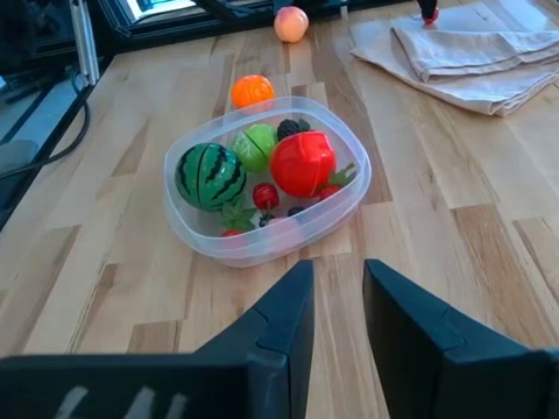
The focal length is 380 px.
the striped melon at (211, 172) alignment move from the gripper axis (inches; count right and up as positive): -3.5, -0.8
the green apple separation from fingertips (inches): 9.4
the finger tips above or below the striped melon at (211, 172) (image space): below
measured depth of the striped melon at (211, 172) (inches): 11.9
